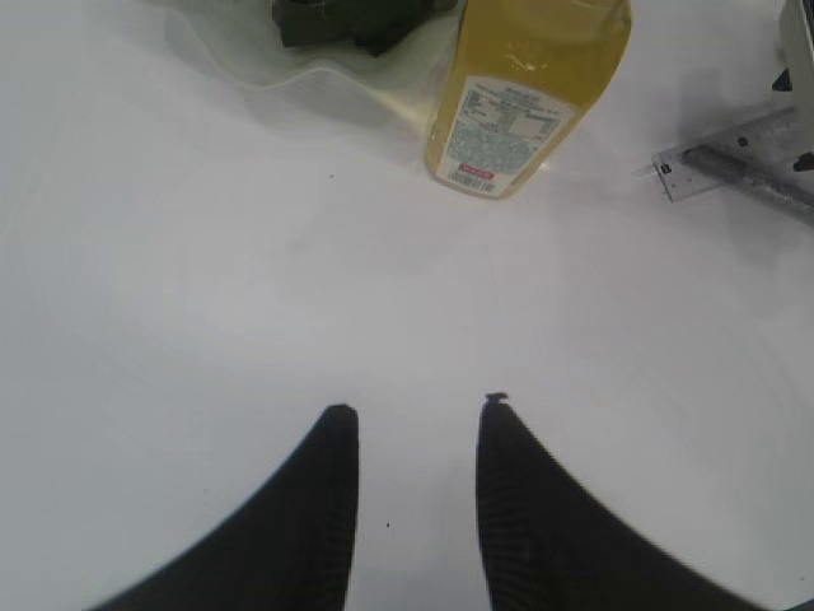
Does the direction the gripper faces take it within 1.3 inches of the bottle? no
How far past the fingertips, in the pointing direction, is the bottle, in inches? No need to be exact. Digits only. 5
